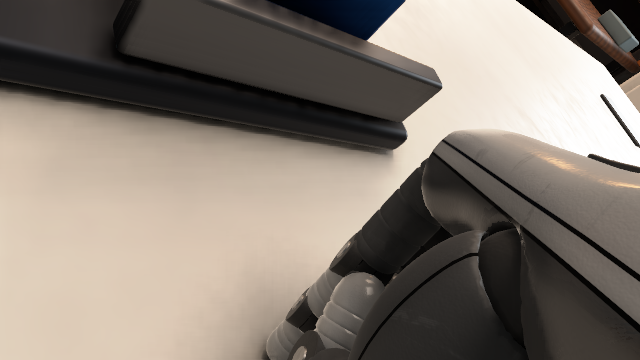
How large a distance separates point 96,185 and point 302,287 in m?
0.088

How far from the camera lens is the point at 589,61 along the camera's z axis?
119.3 centimetres

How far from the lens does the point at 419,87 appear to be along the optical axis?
0.861 ft

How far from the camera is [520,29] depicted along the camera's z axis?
2.713 ft

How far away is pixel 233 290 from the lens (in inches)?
6.91

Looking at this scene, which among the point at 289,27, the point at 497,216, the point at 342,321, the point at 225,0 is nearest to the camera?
the point at 497,216

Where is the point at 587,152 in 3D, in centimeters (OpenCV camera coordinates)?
(36.2, -3.7, 65.1)

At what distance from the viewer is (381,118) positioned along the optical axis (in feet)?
0.926

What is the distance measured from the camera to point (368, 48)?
23.2 centimetres

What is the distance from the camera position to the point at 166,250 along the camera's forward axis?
0.167 meters

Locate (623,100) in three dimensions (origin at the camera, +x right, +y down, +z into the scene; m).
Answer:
(0.761, -0.199, 1.207)

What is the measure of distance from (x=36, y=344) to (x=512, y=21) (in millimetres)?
860

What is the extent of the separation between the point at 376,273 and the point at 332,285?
1.5 cm

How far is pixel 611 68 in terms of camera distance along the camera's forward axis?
228.8 centimetres

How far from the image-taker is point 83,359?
0.435 ft

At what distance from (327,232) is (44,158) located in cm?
12.0

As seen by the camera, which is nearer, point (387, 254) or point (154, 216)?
point (387, 254)

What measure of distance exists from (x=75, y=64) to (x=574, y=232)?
6.30 inches

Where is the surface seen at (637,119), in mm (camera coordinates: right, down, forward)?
(780, -149, 1181)

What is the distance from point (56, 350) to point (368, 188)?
17.4 cm

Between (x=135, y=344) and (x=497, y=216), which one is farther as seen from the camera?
(x=135, y=344)

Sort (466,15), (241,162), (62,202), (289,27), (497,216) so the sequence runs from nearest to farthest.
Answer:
(497,216), (62,202), (289,27), (241,162), (466,15)
